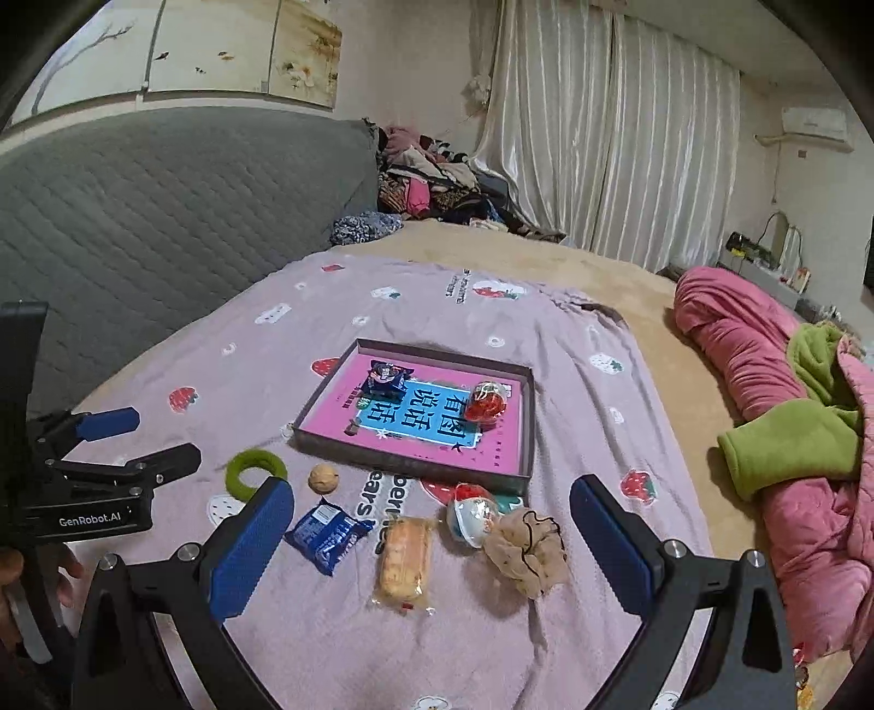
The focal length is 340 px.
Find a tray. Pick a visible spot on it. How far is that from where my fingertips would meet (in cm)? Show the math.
Where the fingertips would meet: at (436, 474), depth ≈ 12.9 cm
Tray: at (525, 432), depth ≈ 45.2 cm
Forward = object depth - fingertip depth = 45.2 - 12.9 = 32.3 cm
Right of the fingertips ≈ 12.6 cm
Down from the fingertips ≈ 3.4 cm
Straight-line distance = √(forward² + right² + down²) = √(32.3² + 12.6² + 3.4²) = 34.8 cm
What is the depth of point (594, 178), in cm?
204.5
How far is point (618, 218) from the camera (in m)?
2.178
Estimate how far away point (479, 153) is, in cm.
216.4
